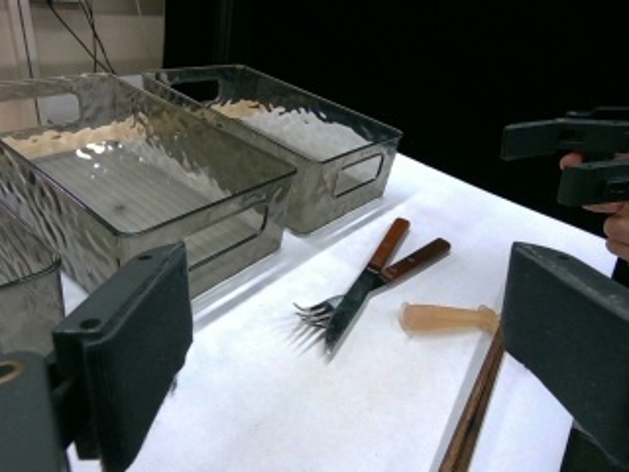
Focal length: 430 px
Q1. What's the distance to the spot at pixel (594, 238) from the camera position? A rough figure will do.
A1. Approximately 52 cm.

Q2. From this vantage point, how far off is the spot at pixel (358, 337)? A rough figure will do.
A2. Approximately 30 cm.

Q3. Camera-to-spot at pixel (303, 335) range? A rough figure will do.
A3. Approximately 30 cm.

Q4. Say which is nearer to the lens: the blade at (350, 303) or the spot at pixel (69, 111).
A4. The blade at (350, 303).

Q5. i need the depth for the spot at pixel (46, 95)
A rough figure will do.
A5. Approximately 40 cm.

